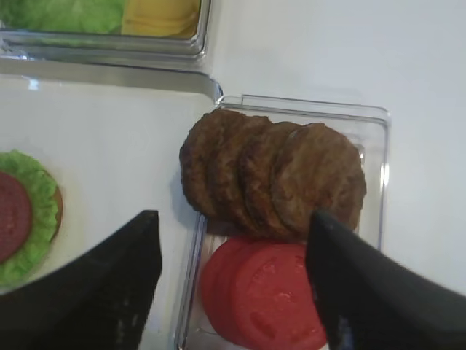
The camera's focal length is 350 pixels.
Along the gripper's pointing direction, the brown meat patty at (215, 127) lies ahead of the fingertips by 144 mm.
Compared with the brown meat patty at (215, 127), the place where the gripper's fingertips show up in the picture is lower.
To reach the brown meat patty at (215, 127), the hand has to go left.
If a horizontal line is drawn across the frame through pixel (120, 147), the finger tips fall below it.
